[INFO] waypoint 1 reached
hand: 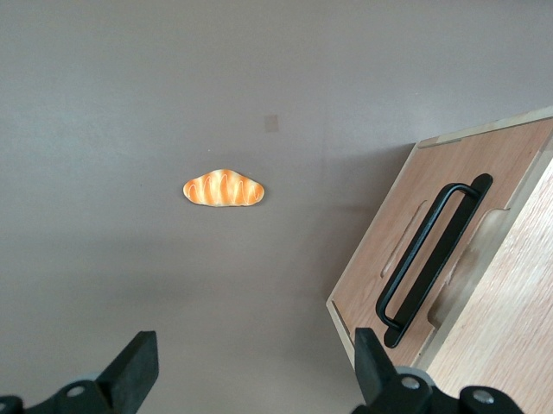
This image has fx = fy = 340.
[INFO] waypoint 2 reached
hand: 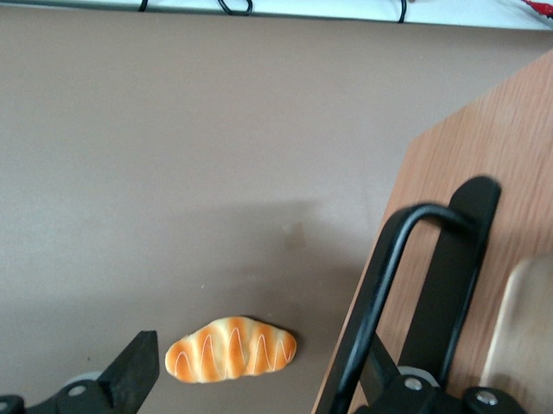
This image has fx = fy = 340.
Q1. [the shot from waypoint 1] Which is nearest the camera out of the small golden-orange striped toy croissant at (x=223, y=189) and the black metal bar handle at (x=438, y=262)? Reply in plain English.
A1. The black metal bar handle.

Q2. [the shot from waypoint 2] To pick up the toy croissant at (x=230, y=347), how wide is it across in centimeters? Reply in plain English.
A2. Best guess: 6.1 centimetres.

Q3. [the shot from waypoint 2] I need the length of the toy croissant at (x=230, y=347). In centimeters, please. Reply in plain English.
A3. 13.4 centimetres end to end.

